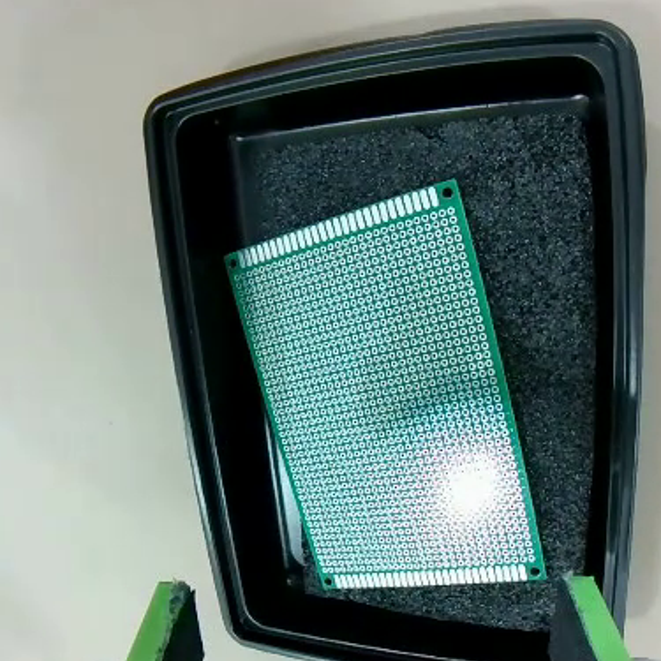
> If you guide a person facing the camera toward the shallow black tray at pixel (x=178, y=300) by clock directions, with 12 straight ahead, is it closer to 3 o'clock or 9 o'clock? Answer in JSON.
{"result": "3 o'clock"}
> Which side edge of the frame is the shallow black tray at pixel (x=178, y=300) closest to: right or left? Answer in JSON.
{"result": "left"}
